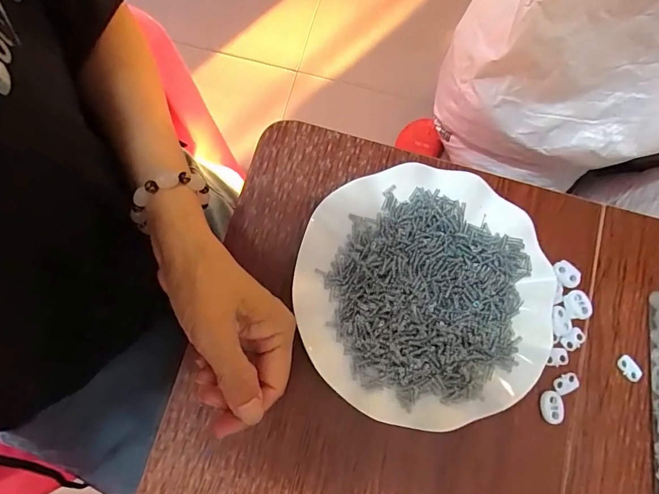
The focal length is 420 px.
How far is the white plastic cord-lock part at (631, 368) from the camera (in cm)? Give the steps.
Edge pixels: (619, 357), (639, 380)
Physical size ~ 2.3 cm
Size in the image = sqrt((639 - 619)**2 + (380 - 357)**2) = 30 px
Depth = focal length * physical size / size in the image = 420 * 2.3 / 30 = 32.2 cm
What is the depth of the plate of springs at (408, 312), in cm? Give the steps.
Edge pixels: (423, 163), (423, 430)
Physical size ~ 19.8 cm
Size in the image = 430 - 163 = 267 px
Depth = focal length * physical size / size in the image = 420 * 19.8 / 267 = 31.1 cm
